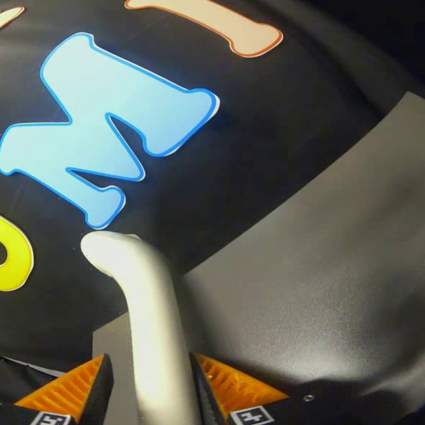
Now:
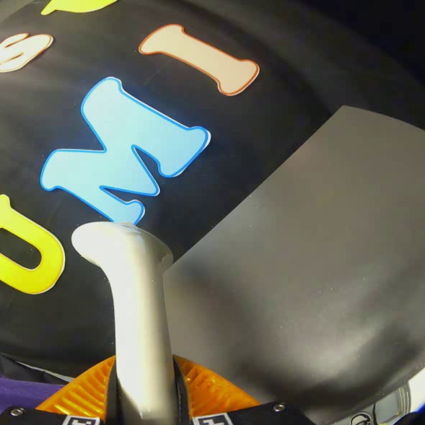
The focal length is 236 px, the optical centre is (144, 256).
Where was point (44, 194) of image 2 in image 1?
[2, 179]
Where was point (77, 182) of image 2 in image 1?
[39, 163]
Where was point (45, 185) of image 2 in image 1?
[3, 169]
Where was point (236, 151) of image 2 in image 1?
[251, 126]
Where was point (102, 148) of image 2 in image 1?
[66, 119]
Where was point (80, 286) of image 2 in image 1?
[53, 285]
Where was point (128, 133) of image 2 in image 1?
[101, 99]
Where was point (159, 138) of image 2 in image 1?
[146, 104]
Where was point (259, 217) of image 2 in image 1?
[298, 251]
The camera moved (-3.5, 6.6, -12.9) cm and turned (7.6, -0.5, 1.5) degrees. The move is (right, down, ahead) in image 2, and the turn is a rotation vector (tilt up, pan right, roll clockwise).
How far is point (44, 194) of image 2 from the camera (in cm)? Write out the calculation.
Match in image 1: (2, 179)
Lens distortion: too large to triangulate
Depth by eye ≈ 55.5 cm
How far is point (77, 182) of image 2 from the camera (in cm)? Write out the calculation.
Match in image 1: (39, 163)
Lens distortion: too large to triangulate
Depth by eye ≈ 53.7 cm
